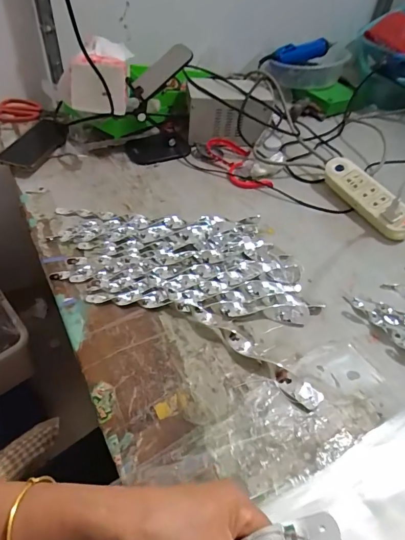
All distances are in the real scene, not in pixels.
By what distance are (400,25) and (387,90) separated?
12.8 cm

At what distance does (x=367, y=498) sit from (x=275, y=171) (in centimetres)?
54.4

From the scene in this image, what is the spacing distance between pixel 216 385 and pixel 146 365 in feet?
0.287

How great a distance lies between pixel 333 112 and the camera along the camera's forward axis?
2.898 feet

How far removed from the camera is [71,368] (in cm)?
118.2

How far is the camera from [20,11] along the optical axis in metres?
0.685

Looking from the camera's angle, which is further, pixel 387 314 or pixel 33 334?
pixel 33 334

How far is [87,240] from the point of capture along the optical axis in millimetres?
589

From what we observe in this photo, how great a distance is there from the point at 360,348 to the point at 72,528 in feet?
1.288

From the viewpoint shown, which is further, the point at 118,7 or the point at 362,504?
the point at 118,7

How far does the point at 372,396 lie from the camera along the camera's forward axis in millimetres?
452

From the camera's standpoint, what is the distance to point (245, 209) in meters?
0.640

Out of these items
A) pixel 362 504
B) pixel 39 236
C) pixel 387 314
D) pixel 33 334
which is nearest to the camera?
pixel 362 504

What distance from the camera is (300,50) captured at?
0.870 meters

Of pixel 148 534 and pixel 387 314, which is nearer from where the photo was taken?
pixel 148 534

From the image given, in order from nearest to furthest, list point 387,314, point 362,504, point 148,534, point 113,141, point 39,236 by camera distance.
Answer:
point 148,534, point 362,504, point 387,314, point 39,236, point 113,141

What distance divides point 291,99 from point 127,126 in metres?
0.414

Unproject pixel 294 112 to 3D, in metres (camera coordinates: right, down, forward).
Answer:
(0.212, -0.362, 0.881)

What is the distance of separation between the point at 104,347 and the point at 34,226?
257mm

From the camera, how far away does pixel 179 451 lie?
1.316 ft

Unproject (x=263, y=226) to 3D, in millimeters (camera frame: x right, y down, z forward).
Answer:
(100, -71, 628)

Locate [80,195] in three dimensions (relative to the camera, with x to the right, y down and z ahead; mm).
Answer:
(-212, -130, 666)

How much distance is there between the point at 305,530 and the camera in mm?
264
